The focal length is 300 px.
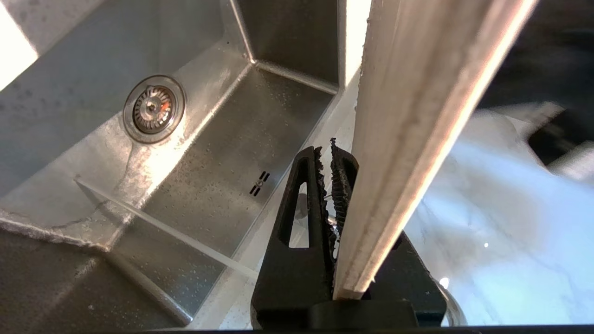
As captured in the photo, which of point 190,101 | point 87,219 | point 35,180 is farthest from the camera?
point 190,101

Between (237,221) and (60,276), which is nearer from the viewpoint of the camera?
(60,276)

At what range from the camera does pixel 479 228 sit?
563mm

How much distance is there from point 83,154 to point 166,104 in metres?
0.148

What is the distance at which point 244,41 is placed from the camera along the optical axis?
0.591 metres

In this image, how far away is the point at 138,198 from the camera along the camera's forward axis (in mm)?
523

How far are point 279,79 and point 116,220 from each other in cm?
40.5

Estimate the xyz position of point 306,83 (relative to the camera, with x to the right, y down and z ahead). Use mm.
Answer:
(20, -176, 620)

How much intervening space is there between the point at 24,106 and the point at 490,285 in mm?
725

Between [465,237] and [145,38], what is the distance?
63.5cm

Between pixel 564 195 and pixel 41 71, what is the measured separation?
2.796 feet

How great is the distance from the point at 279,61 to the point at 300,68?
0.046 meters

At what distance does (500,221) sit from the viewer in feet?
1.846

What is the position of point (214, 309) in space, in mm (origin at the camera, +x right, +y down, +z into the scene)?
(-130, 223, 468)

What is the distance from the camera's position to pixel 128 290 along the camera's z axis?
45.1 centimetres

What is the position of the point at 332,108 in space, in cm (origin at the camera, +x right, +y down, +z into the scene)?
(7.0, -12.0, 59.7)

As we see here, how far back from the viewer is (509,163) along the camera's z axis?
0.611 meters

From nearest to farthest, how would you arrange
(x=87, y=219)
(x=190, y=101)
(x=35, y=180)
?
(x=35, y=180), (x=87, y=219), (x=190, y=101)

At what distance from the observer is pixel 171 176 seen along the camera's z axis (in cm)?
55.3

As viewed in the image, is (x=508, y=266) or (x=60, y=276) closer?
(x=60, y=276)

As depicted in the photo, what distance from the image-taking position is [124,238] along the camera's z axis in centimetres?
51.5

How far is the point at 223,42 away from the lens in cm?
54.9
